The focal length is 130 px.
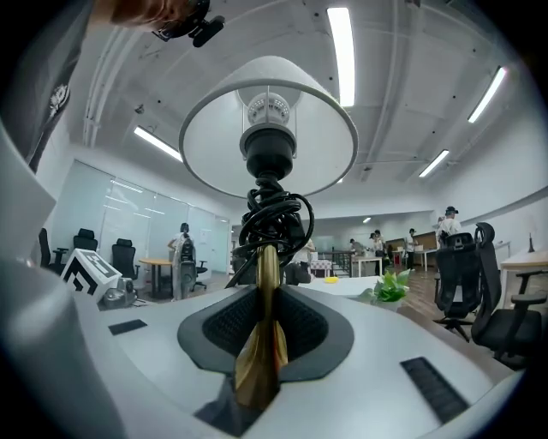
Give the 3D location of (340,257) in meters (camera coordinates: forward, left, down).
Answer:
(4.826, -2.731, 1.557)

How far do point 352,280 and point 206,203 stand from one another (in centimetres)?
444.5

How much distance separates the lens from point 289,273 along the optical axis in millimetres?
1175

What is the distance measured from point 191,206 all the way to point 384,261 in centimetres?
617.4

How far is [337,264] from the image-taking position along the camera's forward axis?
479.8 centimetres

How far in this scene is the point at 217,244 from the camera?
4.439 metres

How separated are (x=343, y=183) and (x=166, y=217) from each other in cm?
538.2

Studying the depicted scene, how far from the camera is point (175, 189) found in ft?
10.110

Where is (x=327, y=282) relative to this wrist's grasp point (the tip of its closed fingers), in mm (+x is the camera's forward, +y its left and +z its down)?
(1030, -535, 561)

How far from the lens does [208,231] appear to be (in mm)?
4103

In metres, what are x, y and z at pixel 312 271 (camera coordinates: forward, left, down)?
(2.948, -0.962, 1.260)

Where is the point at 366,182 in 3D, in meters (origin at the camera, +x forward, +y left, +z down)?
(3.685, -3.118, -1.241)

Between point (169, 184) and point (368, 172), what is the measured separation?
5.678 meters

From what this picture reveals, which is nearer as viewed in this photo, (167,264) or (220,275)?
(167,264)

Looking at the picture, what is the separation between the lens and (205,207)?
13.300 ft

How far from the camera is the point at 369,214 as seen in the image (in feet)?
11.539

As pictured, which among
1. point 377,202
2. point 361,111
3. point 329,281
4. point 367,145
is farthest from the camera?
point 377,202

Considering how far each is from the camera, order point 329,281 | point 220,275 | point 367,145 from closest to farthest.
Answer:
1. point 329,281
2. point 367,145
3. point 220,275

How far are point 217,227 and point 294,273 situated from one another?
398.9 cm

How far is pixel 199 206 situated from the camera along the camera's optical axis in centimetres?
385.4

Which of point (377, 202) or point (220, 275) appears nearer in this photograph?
point (377, 202)

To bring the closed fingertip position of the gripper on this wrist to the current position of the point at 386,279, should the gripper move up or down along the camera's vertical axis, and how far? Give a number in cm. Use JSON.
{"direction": "down", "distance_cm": 21.0}

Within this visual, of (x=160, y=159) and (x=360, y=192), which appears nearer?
(x=160, y=159)

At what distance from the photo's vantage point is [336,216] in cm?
388.7

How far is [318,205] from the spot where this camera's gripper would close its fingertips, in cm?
433.8

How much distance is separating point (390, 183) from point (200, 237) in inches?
254.30

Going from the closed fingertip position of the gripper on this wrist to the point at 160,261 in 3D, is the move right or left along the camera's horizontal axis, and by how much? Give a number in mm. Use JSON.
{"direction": "left", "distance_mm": 2161}
